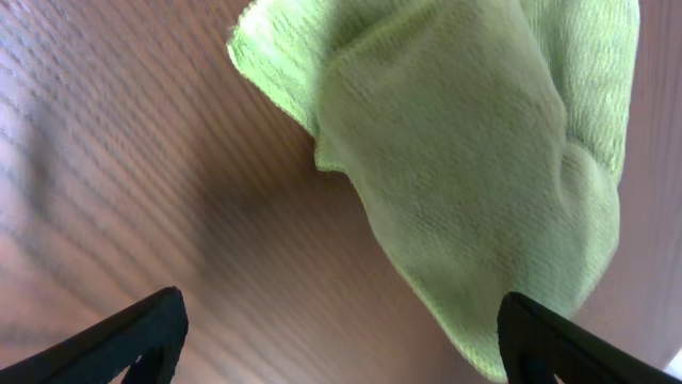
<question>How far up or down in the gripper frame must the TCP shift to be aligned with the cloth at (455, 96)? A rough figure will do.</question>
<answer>5 cm up</answer>
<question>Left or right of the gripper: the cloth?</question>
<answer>right</answer>
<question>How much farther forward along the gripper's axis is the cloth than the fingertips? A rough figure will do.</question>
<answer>approximately 4 cm</answer>
